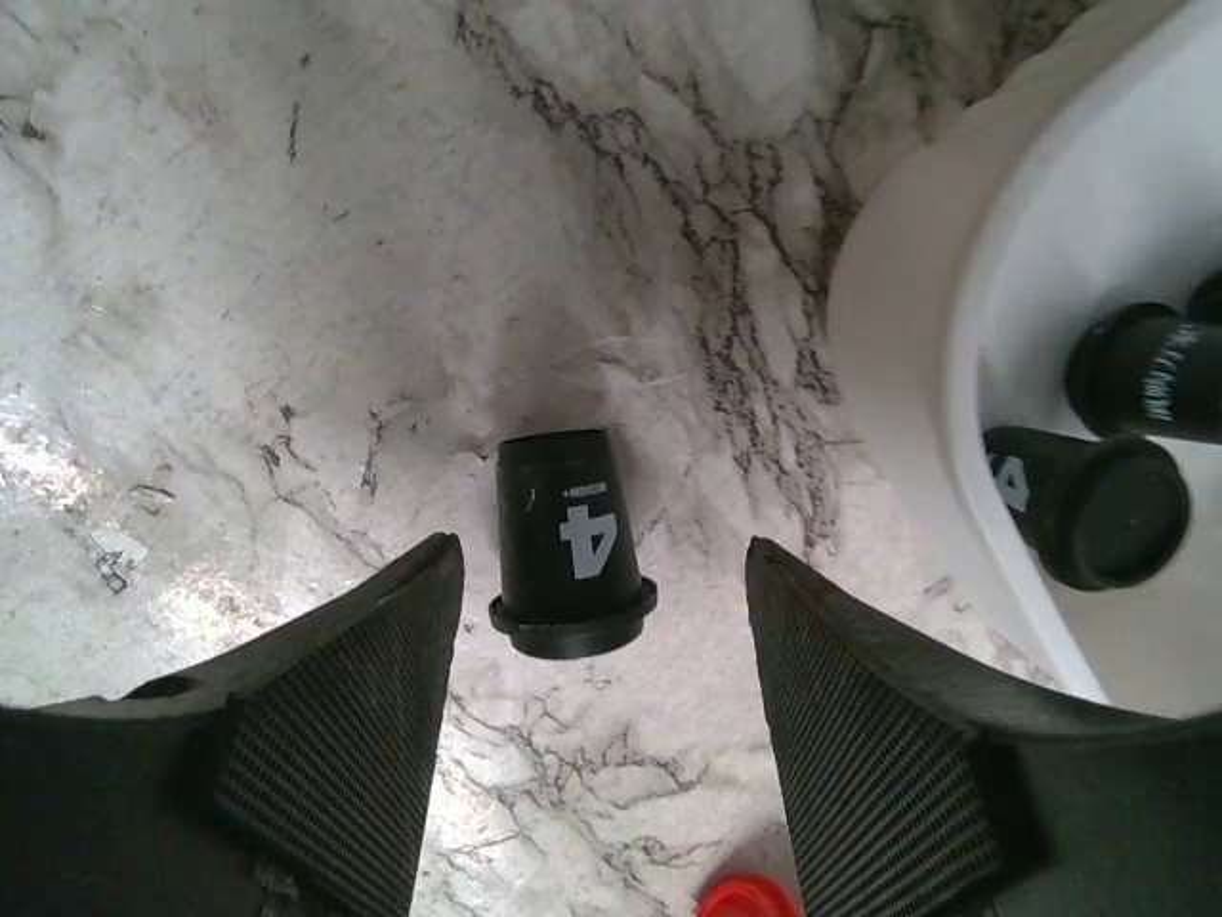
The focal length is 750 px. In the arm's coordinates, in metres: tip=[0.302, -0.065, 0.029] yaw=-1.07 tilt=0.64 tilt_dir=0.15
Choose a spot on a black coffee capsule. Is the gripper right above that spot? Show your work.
Black coffee capsule: pixel (575, 600)
Spot straight below the gripper: (579, 551)
Offset right in the image: about -0.002 m
Offset up in the image: about -0.008 m
Image right, in the arm's axes = (cos(yaw), sin(yaw)) = (cos(-1.07), sin(-1.07)) = (0.480, -0.877)
Image up, in the arm's axes = (-sin(yaw), cos(yaw)) = (0.877, 0.480)
Move = offset right * image right + offset up * image up = -0.002 * (0.480, -0.877) + (-0.008) * (0.877, 0.480) = (-0.008, -0.002) m
Target = tip + move = (0.302, -0.065) + (-0.008, -0.002) = (0.294, -0.067) m
Length of the move = sqrt((-0.008)^2 + (-0.002)^2) = 0.008 m
Lined up (within 0.02 m)? 0.008 < 0.02, so yes
